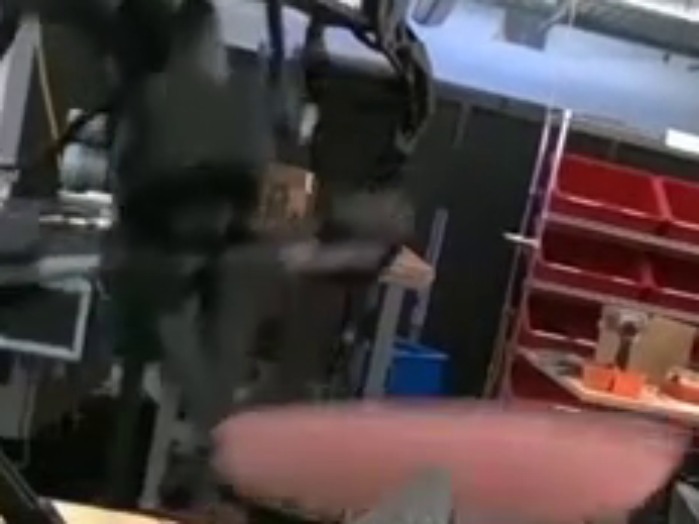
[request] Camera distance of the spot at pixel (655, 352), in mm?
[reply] Roughly 3070 mm.
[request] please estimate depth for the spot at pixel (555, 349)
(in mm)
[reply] Roughly 3662 mm.
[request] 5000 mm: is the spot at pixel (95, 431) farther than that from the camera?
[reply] No.
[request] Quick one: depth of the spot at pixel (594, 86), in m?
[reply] Roughly 4.924 m.
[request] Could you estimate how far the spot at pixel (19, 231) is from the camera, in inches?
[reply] Roughly 15.4 in.
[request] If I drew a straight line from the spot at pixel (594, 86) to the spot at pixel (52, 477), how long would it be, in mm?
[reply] Roughly 3309 mm.
